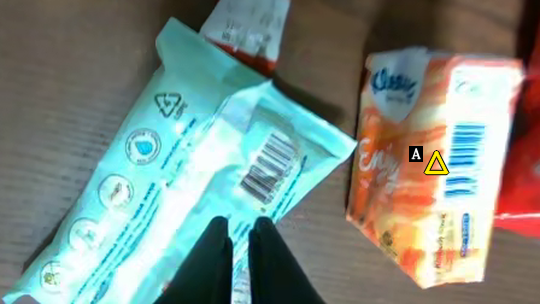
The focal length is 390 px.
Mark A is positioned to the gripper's right.
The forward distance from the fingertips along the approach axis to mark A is 3.0 centimetres.
